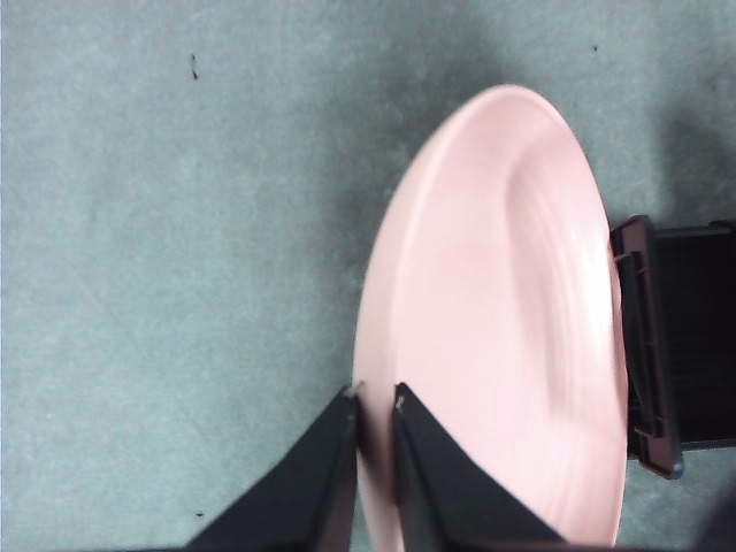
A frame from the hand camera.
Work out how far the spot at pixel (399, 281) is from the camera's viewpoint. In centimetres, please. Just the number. 11.4
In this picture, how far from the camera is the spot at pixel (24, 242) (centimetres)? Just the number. 30.2
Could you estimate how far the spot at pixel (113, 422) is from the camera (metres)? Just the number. 0.288
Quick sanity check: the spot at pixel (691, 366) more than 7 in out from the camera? yes
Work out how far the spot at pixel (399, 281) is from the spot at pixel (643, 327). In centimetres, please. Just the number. 16.1
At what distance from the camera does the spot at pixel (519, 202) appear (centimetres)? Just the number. 21.0
